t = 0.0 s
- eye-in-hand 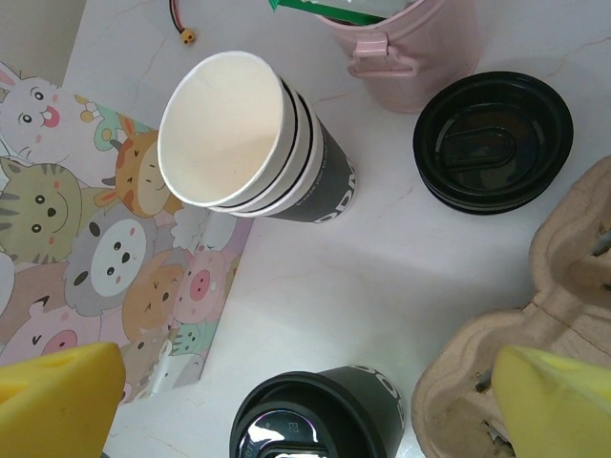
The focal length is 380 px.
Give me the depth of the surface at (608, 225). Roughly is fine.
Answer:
approx. 21cm
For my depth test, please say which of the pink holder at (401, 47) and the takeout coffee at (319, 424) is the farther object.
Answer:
the pink holder
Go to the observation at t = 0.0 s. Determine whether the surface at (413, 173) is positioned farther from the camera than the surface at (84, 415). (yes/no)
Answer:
yes
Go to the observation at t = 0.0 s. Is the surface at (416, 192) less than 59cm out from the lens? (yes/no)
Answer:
yes
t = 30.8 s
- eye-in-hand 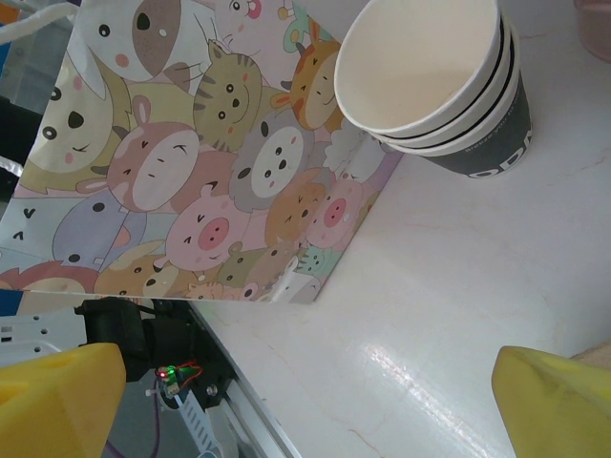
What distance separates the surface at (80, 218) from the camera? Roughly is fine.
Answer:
approx. 19cm
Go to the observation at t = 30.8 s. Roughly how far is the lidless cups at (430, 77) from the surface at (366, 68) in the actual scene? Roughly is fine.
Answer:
approx. 5cm
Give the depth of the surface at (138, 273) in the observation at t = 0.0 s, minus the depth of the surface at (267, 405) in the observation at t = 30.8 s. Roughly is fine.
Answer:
-15cm
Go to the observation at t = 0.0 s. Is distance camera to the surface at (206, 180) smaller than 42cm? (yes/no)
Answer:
yes
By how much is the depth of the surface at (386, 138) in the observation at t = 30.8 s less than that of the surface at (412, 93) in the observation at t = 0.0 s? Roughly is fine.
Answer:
6cm
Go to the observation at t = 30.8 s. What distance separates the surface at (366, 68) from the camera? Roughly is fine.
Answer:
approx. 23cm
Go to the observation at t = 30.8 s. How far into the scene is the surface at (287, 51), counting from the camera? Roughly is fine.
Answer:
approx. 21cm
